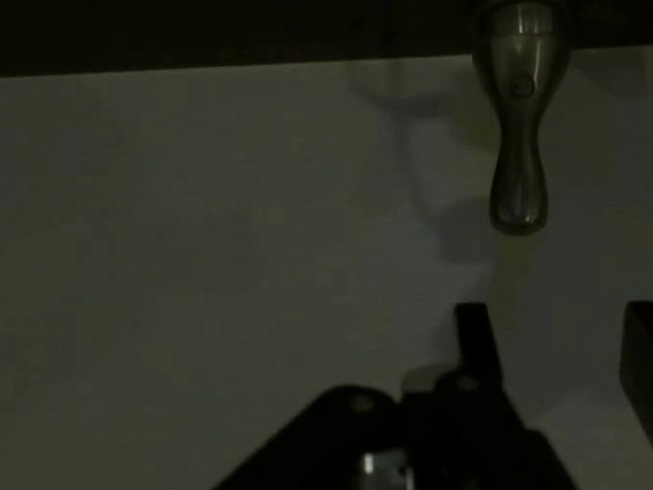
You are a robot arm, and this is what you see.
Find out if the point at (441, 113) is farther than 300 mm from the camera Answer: Yep
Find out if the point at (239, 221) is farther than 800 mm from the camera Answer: Nope
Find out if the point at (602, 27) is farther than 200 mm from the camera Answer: Yep
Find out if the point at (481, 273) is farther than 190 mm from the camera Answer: Yep
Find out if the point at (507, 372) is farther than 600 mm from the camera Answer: Nope
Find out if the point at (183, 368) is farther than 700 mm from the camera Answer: Nope
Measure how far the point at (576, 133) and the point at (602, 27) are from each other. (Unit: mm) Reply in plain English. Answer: roughly 69 mm
